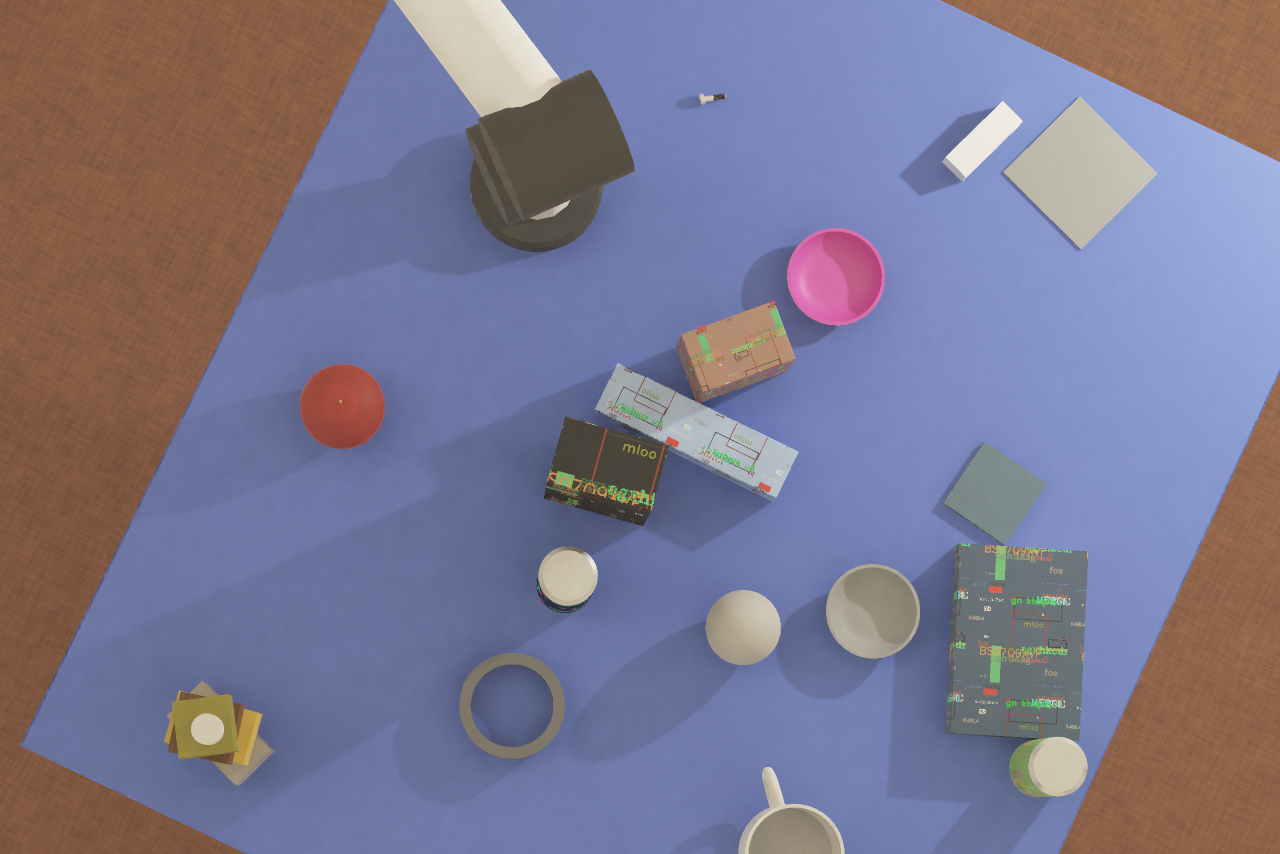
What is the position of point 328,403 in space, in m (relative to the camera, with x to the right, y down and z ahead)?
(-0.283, -0.021, 3.459)

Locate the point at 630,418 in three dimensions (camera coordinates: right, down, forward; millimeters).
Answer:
(-9, -8, 3501)

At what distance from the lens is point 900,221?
357.0 centimetres

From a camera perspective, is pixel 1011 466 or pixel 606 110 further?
pixel 1011 466

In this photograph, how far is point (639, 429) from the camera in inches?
137.82

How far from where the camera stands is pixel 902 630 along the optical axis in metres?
3.52

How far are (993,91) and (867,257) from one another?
201 mm

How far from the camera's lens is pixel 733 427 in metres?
3.50

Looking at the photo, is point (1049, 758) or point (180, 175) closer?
point (1049, 758)

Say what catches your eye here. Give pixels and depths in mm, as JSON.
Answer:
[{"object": "box", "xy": [696, 432], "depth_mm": 3502}]

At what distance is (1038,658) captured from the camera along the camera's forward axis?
3.50 meters

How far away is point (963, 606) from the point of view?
3.50 meters

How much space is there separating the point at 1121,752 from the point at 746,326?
3.901ft

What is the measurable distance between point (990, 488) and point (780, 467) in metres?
0.20

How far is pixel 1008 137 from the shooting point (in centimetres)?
358.2

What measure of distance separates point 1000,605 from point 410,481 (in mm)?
557

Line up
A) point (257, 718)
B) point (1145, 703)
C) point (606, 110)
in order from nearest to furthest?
1. point (606, 110)
2. point (257, 718)
3. point (1145, 703)

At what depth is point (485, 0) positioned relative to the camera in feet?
10.51
